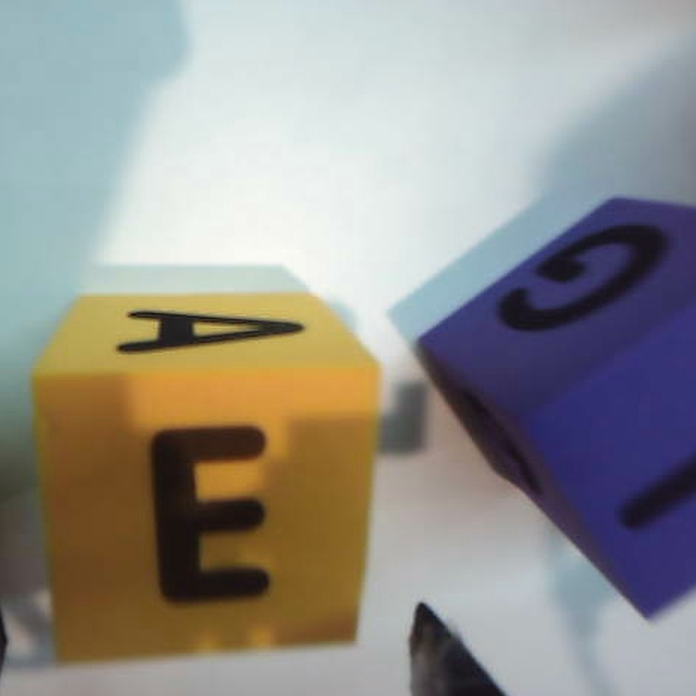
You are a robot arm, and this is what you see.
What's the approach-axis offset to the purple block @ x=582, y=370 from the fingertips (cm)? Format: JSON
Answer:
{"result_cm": 2.8}
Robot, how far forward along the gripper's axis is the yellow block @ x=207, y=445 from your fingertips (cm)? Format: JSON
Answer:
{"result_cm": 1.6}
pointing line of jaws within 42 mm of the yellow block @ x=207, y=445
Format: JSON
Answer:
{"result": true}
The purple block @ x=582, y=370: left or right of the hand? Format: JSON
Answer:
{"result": "right"}
